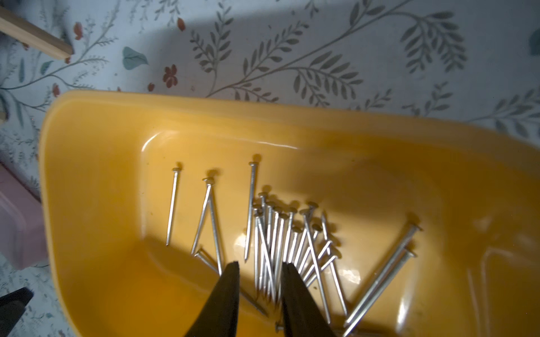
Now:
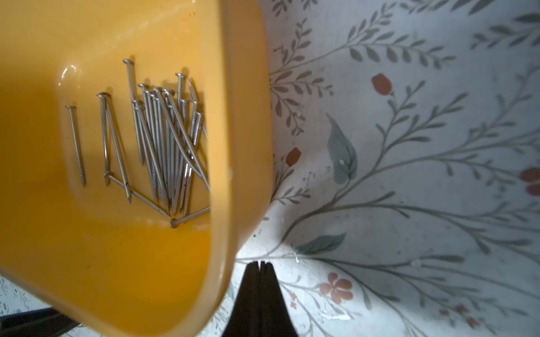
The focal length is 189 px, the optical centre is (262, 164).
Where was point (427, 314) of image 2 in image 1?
out of view
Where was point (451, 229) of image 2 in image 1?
out of view
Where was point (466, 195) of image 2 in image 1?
out of view
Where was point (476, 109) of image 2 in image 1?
out of view
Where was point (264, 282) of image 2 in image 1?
on the gripper
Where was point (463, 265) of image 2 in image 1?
out of view
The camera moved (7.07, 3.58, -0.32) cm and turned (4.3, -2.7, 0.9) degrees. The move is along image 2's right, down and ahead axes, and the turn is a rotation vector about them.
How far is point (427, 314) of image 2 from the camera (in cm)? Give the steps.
Same point in image 1: out of view, so can't triangulate
Depth by eye ≈ 8.6 cm
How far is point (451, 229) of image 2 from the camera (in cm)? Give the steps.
Same point in image 1: out of view, so can't triangulate
Depth by eye ≈ 8.0 cm
